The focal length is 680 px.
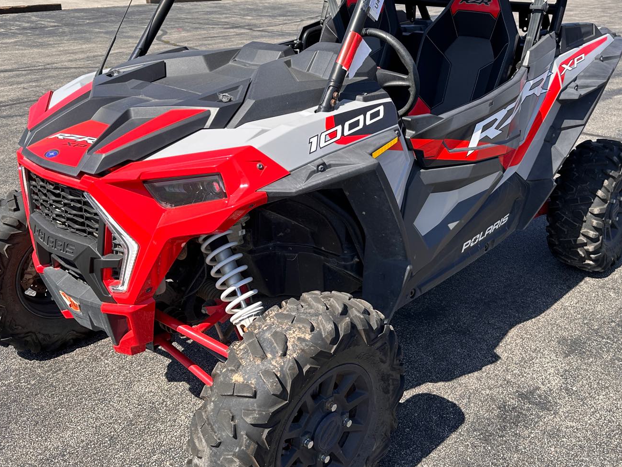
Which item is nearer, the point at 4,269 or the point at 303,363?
the point at 303,363

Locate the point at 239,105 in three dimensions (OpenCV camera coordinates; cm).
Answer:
(-25, -46, 243)

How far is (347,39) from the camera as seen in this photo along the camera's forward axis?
8.19ft

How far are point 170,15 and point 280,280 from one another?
14.8 meters

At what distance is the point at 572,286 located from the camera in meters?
4.07

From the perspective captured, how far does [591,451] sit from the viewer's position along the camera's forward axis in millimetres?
2756

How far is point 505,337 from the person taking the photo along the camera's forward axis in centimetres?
356

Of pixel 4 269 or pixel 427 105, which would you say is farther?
pixel 427 105

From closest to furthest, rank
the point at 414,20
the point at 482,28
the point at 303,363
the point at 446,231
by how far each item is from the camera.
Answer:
the point at 303,363
the point at 446,231
the point at 482,28
the point at 414,20

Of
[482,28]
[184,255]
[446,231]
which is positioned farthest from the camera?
[482,28]

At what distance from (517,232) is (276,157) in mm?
2277

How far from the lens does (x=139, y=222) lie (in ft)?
7.39

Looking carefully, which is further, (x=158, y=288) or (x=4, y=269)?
(x=4, y=269)

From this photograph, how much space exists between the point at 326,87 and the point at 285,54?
0.71 m

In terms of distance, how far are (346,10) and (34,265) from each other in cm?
204

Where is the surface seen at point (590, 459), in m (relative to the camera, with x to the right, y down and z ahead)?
(1.13, 0.91, 2.72)

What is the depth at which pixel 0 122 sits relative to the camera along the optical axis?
24.8 ft

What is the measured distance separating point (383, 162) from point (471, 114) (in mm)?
704

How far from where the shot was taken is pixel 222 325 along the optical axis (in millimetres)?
3021

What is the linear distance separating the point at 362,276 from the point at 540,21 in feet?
5.79

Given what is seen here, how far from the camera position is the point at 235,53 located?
3043mm

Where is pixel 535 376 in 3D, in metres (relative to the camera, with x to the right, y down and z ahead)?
(1.08, 0.69, 3.24)

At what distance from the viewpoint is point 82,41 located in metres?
12.8
